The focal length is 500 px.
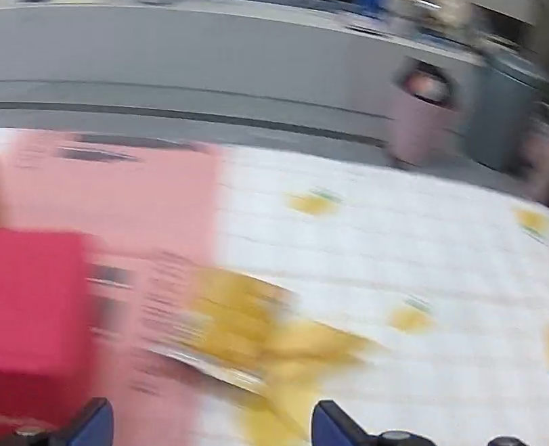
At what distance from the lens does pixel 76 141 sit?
625 mm

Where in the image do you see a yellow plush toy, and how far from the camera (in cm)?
(290,354), 40.0 cm

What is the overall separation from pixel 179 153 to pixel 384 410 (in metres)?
0.401

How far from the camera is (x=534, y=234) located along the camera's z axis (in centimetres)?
64.3

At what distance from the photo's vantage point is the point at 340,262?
0.523 m

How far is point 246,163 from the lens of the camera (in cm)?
64.3

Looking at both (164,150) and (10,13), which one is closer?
(164,150)

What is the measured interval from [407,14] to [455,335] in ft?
5.159

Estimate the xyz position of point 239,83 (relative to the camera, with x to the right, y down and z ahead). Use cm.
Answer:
(-11.6, -49.9, 177.0)

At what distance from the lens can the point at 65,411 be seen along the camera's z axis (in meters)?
0.260

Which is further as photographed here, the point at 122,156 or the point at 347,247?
the point at 122,156

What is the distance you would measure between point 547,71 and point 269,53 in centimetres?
118.0

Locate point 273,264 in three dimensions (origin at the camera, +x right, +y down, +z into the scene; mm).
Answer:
(-1, 41, 504)

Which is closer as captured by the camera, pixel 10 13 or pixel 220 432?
pixel 220 432

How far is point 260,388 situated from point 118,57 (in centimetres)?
159.3

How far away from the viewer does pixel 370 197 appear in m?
0.632

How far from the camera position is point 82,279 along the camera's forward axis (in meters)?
0.293

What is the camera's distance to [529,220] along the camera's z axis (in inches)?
26.39
